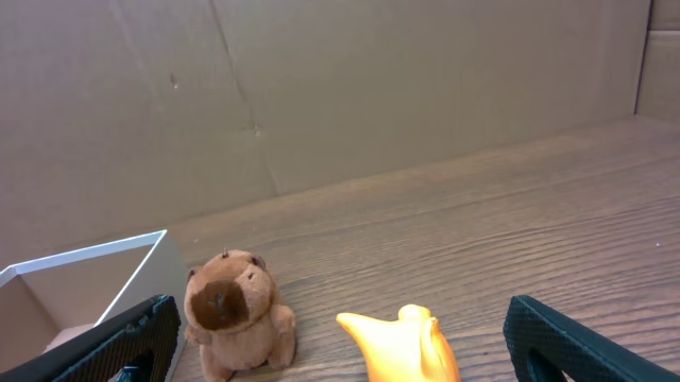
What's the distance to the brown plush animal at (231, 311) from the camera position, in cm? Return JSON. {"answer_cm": 26.3}
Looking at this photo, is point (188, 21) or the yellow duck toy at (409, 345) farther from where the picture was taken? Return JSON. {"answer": "point (188, 21)"}
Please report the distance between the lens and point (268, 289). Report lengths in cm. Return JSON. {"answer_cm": 28.9}
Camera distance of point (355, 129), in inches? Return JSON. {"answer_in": 23.5}
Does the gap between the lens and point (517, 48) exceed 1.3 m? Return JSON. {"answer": false}
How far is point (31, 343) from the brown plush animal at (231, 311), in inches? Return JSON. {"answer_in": 11.6}
